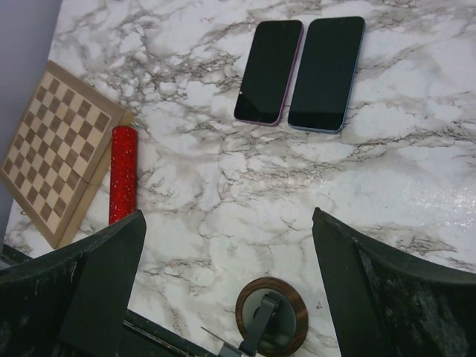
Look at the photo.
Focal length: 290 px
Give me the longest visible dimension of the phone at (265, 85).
I'd put the phone at (265, 85) at 14.5 centimetres.
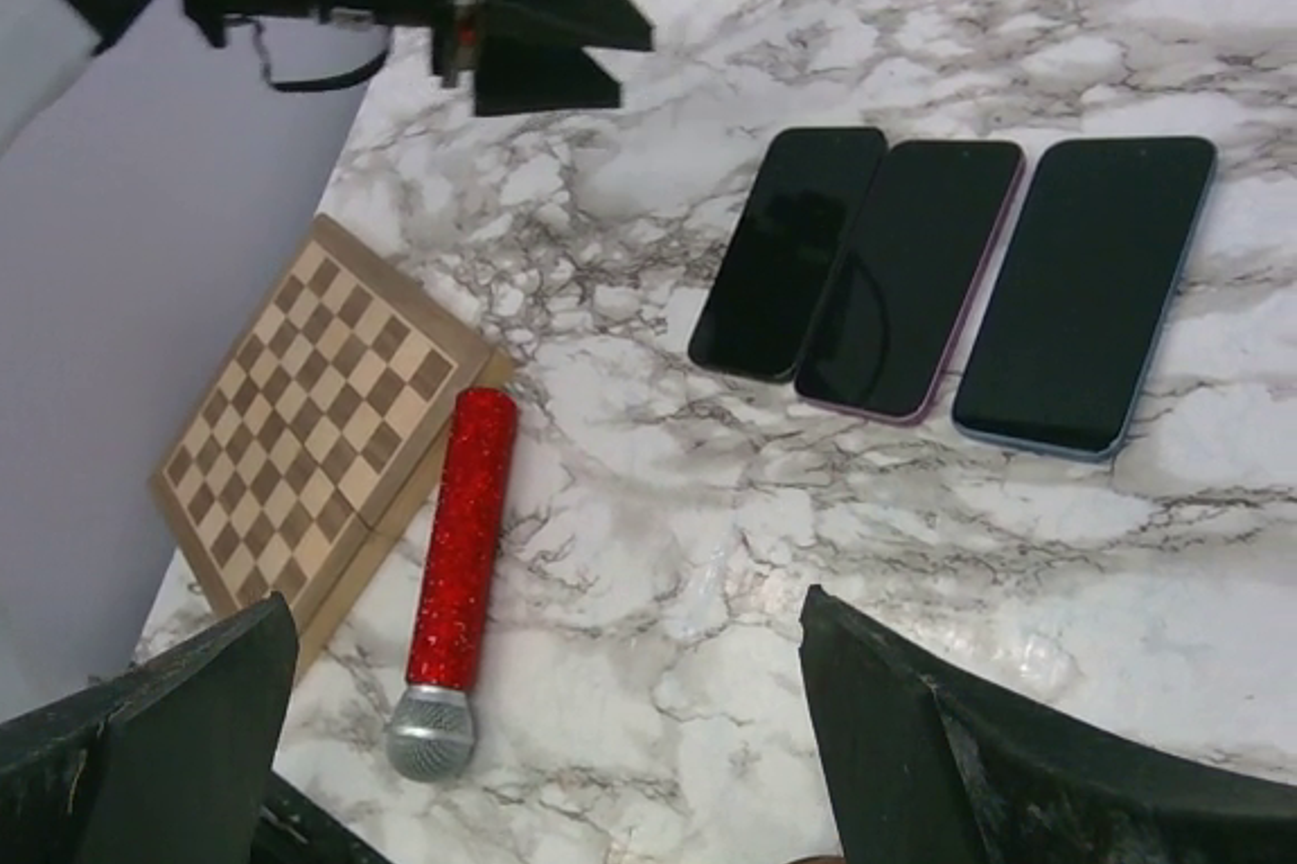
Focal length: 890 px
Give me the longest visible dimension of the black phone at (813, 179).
I'd put the black phone at (813, 179) at 14.8 centimetres.
